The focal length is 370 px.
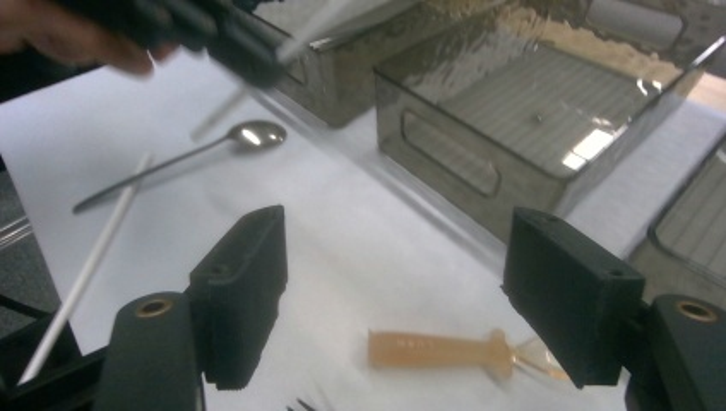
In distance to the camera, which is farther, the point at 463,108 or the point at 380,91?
the point at 463,108

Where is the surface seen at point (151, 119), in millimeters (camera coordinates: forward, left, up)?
(361, 206, 84)

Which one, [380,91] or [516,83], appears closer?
[380,91]

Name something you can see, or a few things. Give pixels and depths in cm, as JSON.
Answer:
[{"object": "translucent amber plastic spoon", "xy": [452, 351], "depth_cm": 20.2}, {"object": "metal spoon", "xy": [185, 158], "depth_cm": 32.6}]

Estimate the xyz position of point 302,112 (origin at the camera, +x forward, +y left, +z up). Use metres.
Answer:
(0.357, 0.058, 0.090)

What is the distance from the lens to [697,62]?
0.254m

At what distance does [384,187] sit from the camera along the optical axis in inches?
11.59

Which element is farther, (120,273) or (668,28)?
(668,28)

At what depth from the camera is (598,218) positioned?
26.6cm

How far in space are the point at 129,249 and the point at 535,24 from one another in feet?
1.409

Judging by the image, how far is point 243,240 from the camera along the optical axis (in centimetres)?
8.2

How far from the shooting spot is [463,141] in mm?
226

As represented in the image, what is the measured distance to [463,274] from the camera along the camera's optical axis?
0.244m

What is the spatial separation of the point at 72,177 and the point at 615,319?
390 millimetres

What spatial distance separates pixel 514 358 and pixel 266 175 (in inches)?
8.79

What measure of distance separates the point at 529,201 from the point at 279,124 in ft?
0.761

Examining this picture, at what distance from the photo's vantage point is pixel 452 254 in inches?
10.01

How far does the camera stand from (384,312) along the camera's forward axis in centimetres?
23.1
